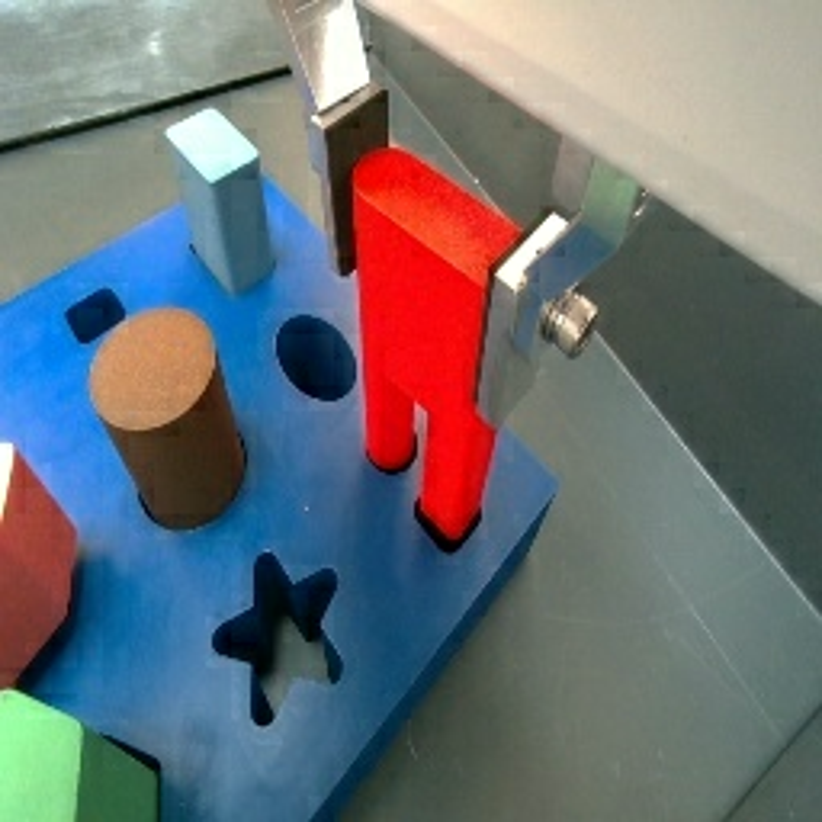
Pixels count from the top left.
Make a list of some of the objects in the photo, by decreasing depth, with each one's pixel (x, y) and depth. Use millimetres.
- light blue rectangular block: [216, 171], 212 mm
- blue shape sorter board: [133, 663], 167 mm
- brown cylinder: [158, 393], 158 mm

